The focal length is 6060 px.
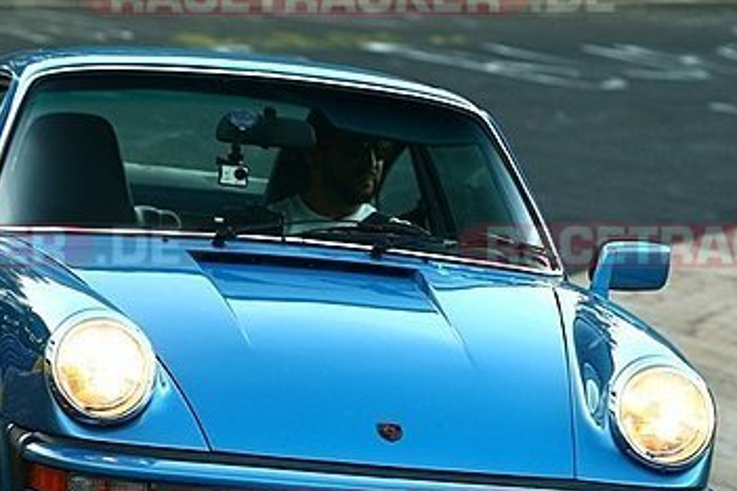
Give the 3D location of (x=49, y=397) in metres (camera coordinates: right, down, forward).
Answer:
(-0.66, 0.31, 12.53)

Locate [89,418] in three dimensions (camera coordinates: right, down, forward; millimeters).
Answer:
(-573, 355, 12426)

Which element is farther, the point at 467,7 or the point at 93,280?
the point at 467,7

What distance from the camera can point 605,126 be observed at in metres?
33.3

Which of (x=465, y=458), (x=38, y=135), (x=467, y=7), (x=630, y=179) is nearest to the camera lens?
(x=465, y=458)

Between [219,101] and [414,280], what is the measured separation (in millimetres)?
1155

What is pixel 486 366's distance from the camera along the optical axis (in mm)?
13241

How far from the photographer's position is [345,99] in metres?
15.5

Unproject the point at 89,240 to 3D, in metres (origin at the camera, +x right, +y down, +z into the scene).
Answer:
(-0.66, -0.01, 14.37)

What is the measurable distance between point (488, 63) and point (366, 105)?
21.1 meters

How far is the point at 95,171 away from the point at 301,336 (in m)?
1.84

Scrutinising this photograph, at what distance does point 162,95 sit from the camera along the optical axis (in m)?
15.3

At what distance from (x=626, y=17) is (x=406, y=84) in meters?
26.4

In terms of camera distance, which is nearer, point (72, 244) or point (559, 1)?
point (72, 244)

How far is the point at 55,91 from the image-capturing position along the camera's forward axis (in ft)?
50.1

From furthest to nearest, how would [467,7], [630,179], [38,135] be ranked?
[467,7] → [630,179] → [38,135]

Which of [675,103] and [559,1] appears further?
[559,1]

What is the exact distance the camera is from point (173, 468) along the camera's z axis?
40.3 ft

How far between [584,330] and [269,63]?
6.28 ft

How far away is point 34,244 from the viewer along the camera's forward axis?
1426cm

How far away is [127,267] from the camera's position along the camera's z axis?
45.2 ft

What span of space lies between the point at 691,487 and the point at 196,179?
246 cm

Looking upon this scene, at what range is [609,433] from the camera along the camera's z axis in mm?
13061
